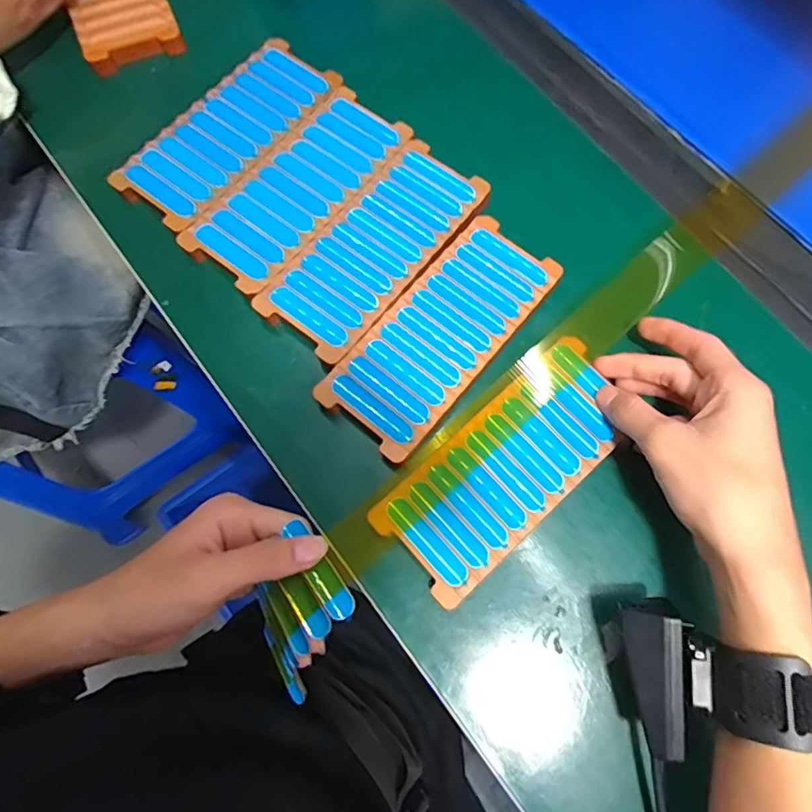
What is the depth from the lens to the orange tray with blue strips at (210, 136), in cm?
40.5
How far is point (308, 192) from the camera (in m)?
0.383
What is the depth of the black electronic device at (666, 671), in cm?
25.8
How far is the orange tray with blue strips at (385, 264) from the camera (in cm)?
37.0
